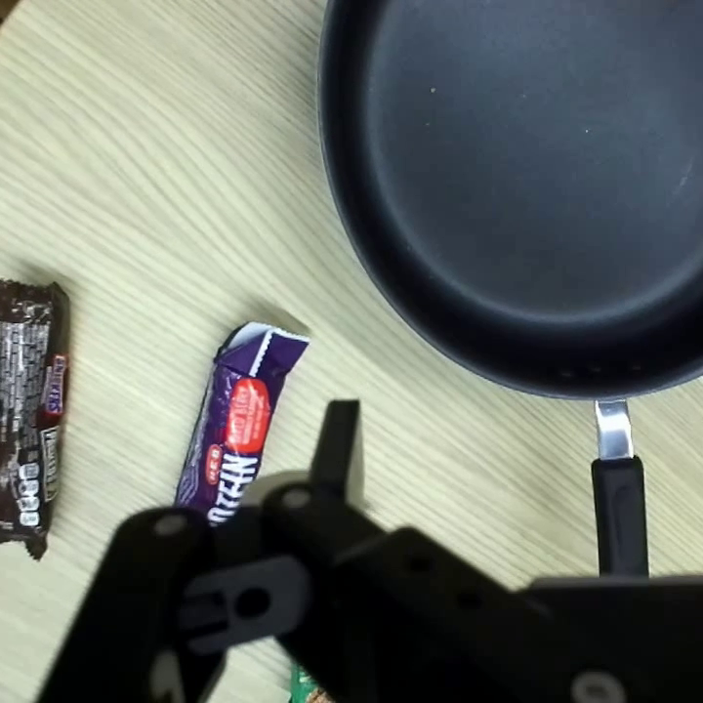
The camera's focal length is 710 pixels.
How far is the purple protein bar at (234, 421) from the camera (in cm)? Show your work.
Actual size ≈ 3.4 cm
Edges: (201, 408), (265, 433)
Apparent size = √((265 − 201)² + (433 − 408)²) = 69 px
Distance = focal length × actual size ÷ apparent size = 710 × 3.4 ÷ 69 = 35.0 cm
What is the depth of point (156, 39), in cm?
33.3
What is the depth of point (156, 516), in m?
0.109
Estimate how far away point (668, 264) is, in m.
0.406
